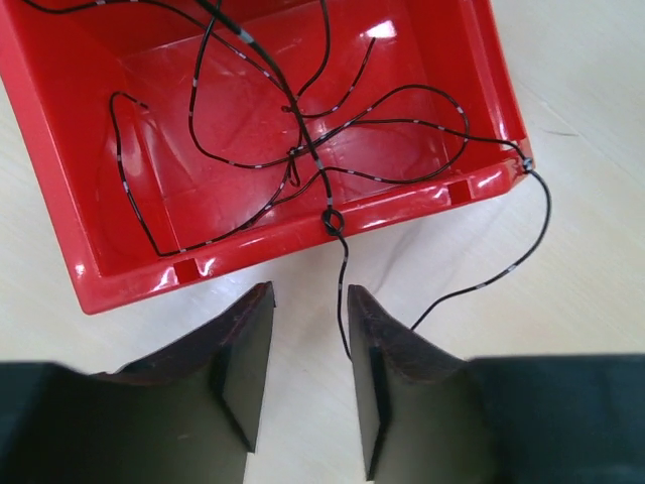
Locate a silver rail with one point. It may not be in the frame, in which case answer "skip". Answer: skip
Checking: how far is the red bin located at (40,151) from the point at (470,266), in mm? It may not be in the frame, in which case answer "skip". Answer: 188 mm
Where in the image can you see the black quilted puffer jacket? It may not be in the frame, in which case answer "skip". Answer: skip
